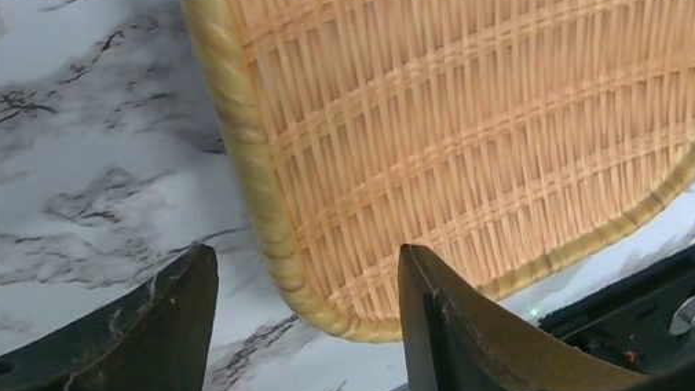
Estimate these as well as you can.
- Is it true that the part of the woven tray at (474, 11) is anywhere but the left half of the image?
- Yes.
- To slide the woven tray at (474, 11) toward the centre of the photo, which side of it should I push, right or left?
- Right.
